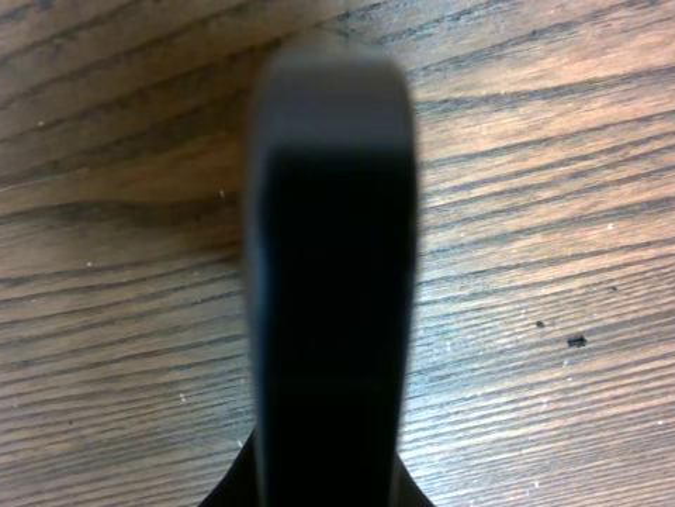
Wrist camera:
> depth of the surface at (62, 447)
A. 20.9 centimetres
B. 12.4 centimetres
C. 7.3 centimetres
B.
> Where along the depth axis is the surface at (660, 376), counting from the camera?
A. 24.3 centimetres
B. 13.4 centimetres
B.
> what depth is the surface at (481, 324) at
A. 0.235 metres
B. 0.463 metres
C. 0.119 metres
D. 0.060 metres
C.
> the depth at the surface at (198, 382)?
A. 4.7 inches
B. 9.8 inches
A.
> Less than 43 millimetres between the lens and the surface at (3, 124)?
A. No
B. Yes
A.
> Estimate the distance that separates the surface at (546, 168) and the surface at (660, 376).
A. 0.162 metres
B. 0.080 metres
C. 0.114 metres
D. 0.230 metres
B.
